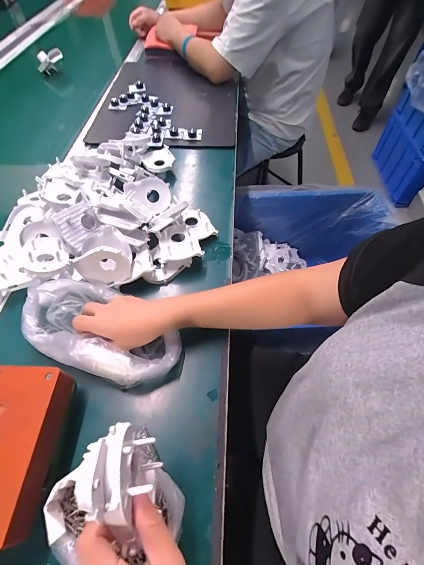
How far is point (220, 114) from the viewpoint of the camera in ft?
2.468

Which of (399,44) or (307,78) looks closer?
(307,78)

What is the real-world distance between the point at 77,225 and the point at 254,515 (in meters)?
0.535

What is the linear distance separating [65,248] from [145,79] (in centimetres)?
68.1

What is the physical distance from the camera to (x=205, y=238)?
503 mm

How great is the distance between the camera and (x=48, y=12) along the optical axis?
113.9 cm

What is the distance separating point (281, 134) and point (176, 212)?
30.45 inches

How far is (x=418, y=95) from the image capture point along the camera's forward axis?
111.5cm

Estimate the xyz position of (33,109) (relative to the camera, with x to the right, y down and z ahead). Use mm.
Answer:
(-481, -466, 759)

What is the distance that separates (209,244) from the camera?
19.78 inches

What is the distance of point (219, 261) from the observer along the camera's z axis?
0.483 meters

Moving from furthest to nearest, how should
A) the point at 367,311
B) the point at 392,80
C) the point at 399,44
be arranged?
1. the point at 392,80
2. the point at 399,44
3. the point at 367,311

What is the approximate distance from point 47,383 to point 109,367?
0.065 metres

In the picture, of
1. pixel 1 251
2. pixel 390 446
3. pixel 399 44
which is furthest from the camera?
pixel 399 44

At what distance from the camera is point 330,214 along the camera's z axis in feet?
2.696

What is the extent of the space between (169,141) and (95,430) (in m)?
0.615

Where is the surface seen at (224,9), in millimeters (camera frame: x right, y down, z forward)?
(44, -981, 1015)

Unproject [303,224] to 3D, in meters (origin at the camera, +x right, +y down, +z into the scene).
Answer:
(0.277, -0.176, 0.858)

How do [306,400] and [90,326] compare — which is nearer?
[306,400]

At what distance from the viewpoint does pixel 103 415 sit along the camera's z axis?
0.355 meters

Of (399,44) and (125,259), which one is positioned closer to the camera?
(125,259)

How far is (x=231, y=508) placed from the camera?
0.446m

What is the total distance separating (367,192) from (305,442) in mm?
695
